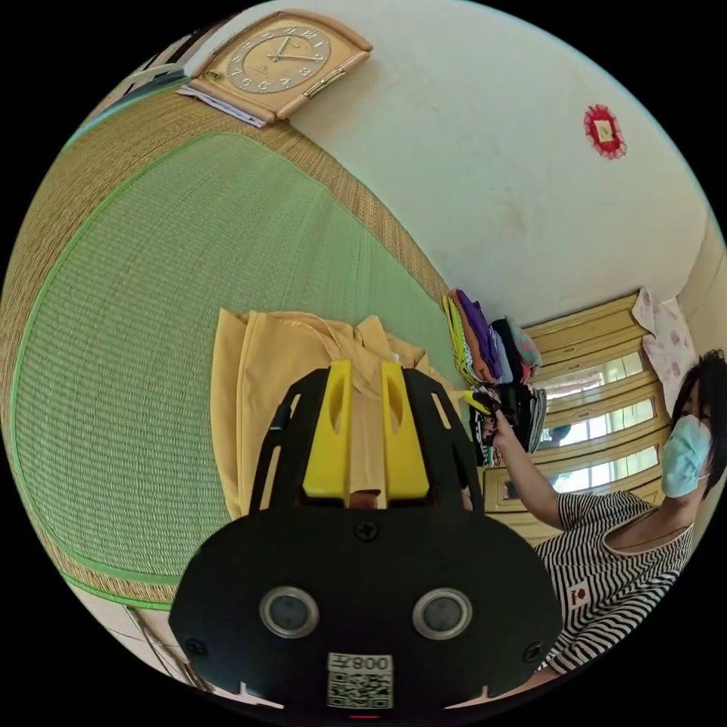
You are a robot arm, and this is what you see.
camera range to the surface at (336, 189) (centimetres)	47.6
closer: the surface at (543, 344) or the surface at (393, 207)	surface at (393, 207)
the surface at (538, 438) depth value (centimetres)	97.3
estimated depth of the surface at (207, 209) (centimetres)	20.5
distance between the surface at (538, 438) and the surface at (528, 411) (centimetres)	17.6
